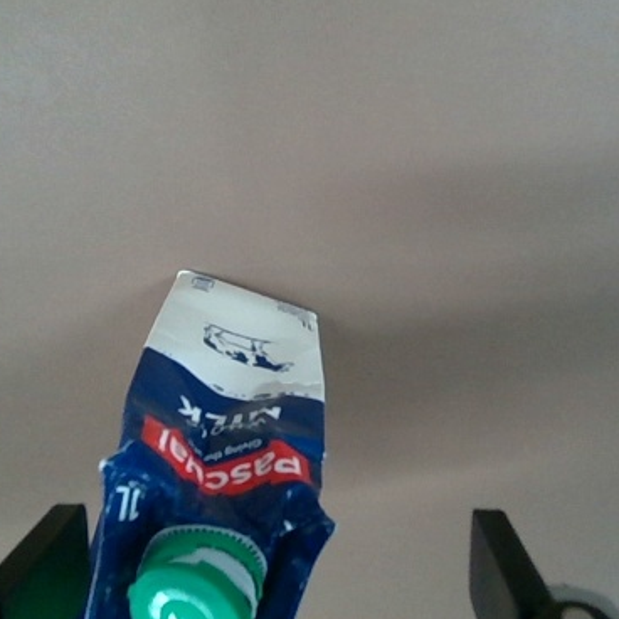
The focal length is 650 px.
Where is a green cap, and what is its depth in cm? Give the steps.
Location: (195, 592)
Edge pixels: (137, 577), (253, 617)
Size in pixels = √((253 − 137)² + (617 − 577)²) = 123 px
Real size ≈ 2.9 cm
Depth = focal length × real size / size in pixels = 650 × 2.9 / 123 = 15.3 cm
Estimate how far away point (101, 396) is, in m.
0.35
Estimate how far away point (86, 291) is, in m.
0.33
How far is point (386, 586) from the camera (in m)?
0.39
